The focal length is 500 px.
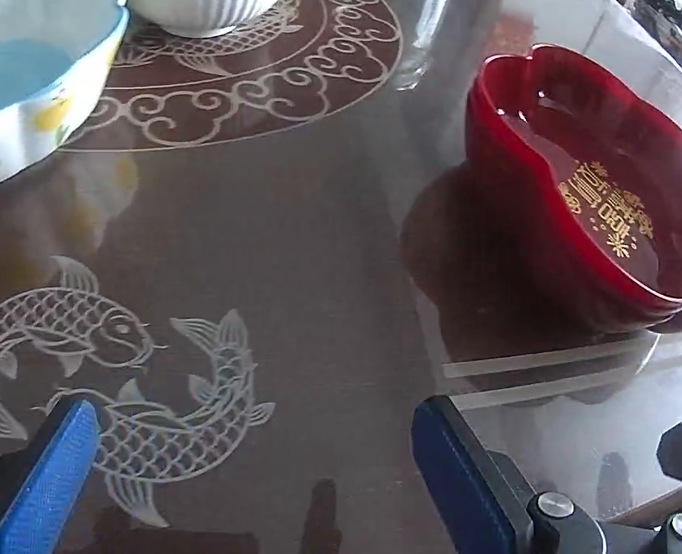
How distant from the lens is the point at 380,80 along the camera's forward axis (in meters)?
0.286

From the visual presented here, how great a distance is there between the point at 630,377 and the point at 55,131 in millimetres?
281

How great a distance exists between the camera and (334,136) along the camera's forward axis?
0.804 ft

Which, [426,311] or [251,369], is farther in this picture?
[426,311]

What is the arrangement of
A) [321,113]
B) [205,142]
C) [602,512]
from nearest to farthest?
[602,512] → [205,142] → [321,113]

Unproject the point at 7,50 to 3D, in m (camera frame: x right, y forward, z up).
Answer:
(-0.182, 0.215, 0.130)

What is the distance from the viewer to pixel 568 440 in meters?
0.186

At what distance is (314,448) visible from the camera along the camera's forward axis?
159 millimetres

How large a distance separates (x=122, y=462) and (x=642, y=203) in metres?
0.288

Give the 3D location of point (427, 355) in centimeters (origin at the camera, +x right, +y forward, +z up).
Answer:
(3.4, 19.0, -3.0)

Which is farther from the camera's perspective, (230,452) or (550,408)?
(550,408)

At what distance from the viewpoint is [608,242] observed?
0.750 feet

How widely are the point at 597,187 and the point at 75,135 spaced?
0.894ft

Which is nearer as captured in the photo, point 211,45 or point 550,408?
point 550,408

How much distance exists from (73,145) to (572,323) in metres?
0.246

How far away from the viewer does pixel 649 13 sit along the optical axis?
73.5 cm

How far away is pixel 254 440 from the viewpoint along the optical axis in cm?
15.6

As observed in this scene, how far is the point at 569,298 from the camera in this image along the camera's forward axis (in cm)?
19.1

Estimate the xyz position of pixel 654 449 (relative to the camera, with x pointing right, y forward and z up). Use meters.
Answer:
(0.152, 0.194, -0.079)

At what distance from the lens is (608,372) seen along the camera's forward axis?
21.0cm

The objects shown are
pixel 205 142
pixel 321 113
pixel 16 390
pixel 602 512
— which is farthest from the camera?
pixel 321 113

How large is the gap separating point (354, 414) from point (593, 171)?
19.9cm

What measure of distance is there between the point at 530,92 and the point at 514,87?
0.016 metres
